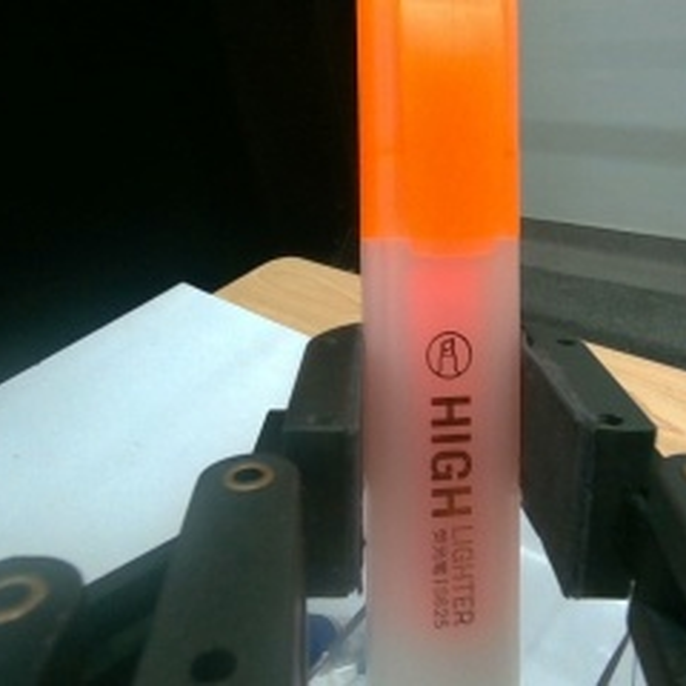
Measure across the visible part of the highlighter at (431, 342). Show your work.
Actual size ≈ 2.4 cm
Edges: (365, 344), (519, 341)
Size in pixels = sqrt((519 - 365)^2 + (344 - 341)^2) = 154 px
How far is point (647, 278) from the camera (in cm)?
151.4
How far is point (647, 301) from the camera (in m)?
1.44
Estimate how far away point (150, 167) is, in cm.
114.1
